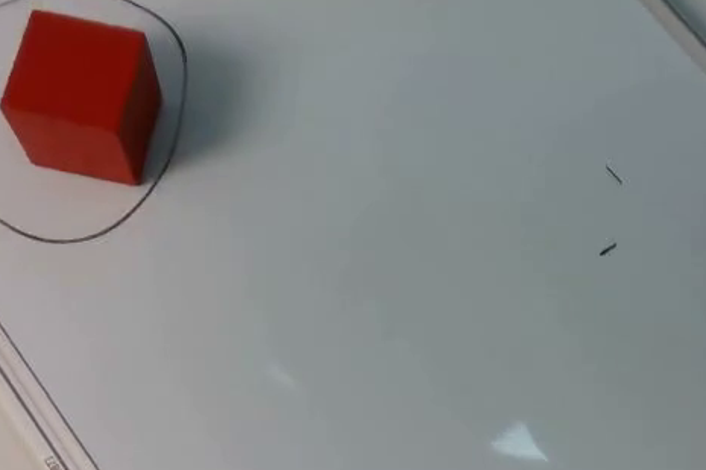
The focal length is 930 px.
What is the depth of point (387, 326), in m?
0.43
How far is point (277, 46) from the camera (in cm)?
47.4
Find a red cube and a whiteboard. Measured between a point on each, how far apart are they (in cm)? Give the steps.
Red cube: at (81, 103), depth ≈ 39.1 cm
Whiteboard: at (366, 332), depth ≈ 43.0 cm
Gap in the image plane ≈ 15.0 cm
Depth gap = 43.0 − 39.1 = 3.9 cm
Distance = √(gap in the image plane² + depth gap²) = √(15.0² + 3.9²) = 15.5 cm
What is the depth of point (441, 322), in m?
0.43
